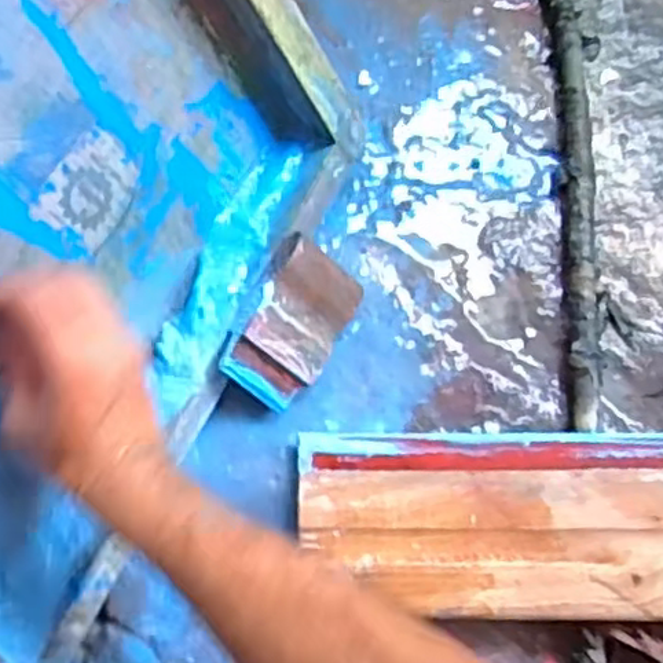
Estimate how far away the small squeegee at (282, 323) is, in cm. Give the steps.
Endpoints: (331, 258), (249, 395)
Real span ≈ 11.0 cm
Apparent span = √((331 - 249)² + (395 - 258)²) = 160 px
Focal length ≈ 860 px
Distance from the camera = focal length × real span / apparent span = 860 × 11.0 / 160 = 59.1 cm
